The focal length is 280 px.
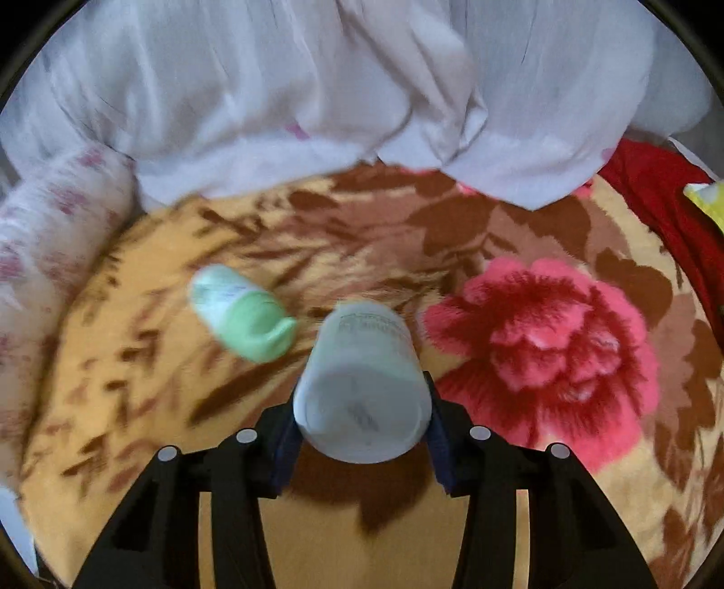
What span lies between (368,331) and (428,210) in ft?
0.661

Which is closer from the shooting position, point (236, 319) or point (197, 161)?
point (236, 319)

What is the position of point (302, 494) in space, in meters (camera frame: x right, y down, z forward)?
(-0.036, 0.103, 0.134)

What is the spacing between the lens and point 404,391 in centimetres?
9.0

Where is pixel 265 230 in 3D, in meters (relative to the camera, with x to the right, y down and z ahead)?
(-0.110, -0.093, 0.284)

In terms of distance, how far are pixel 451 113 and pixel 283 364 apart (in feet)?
0.973

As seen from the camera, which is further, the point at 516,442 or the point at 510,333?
the point at 510,333

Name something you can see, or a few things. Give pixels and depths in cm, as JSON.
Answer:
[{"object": "blanket", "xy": [453, 521], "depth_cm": 11.2}]

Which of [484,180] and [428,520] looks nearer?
[428,520]

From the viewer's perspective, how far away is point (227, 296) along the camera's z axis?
0.165 meters

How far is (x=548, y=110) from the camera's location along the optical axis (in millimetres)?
198

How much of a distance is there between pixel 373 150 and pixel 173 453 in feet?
1.212

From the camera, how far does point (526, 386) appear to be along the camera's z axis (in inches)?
5.77

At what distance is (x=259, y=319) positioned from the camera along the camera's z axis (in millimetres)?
160

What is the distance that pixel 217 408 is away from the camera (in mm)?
168

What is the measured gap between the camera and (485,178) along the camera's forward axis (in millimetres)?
261

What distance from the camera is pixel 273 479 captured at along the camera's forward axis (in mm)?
65

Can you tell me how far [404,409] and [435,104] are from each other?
0.297 meters
